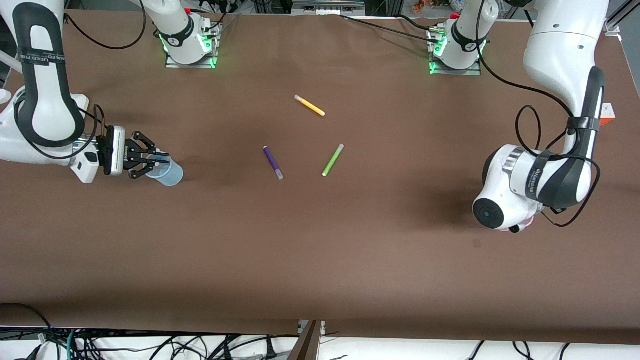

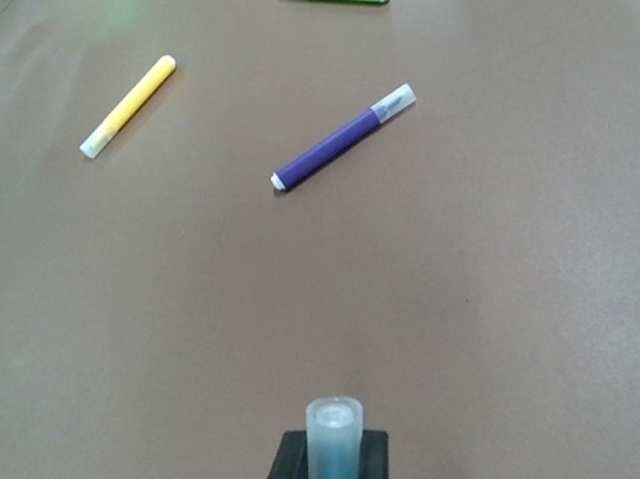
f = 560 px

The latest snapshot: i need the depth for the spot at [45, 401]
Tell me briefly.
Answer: Roughly 42.6cm from the viewpoint.
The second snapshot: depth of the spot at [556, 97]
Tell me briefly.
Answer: Maybe 40.0cm.
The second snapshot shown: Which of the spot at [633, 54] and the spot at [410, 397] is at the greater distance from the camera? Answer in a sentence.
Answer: The spot at [633, 54] is the farther one.
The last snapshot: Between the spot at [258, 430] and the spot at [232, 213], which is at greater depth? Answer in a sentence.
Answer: The spot at [232, 213] lies farther out.
